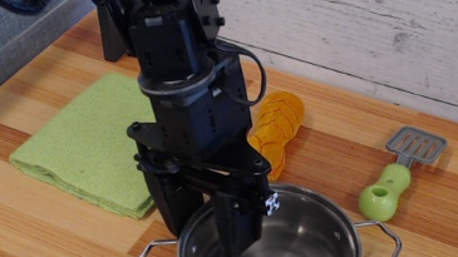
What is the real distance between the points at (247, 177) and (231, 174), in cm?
0.9
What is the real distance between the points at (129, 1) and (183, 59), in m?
0.045
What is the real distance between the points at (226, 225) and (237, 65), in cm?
8.6
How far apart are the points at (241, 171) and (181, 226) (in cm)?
8.4
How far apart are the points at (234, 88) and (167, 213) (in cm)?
9.0
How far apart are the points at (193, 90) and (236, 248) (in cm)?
9.5
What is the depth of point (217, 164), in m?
0.399
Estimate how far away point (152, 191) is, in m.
0.446
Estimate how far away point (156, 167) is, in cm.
43.6
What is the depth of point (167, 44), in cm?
37.3
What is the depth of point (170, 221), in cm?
45.5
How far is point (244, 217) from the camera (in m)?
0.414
